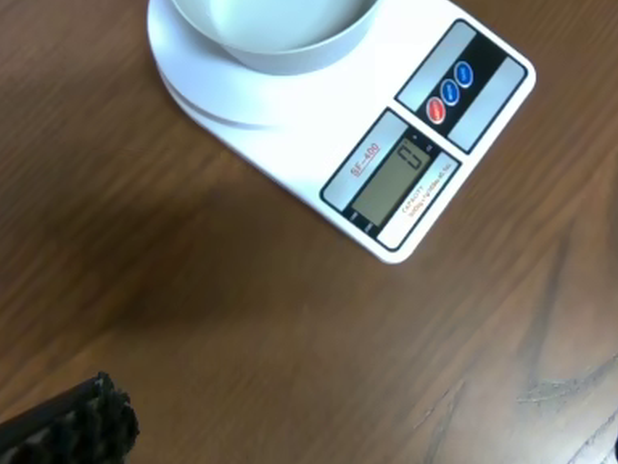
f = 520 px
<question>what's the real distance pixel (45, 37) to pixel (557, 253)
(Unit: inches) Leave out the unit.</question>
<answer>14.0</answer>
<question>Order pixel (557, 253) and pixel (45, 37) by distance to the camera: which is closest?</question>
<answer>pixel (557, 253)</answer>
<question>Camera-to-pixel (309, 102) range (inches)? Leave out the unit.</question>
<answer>11.6</answer>
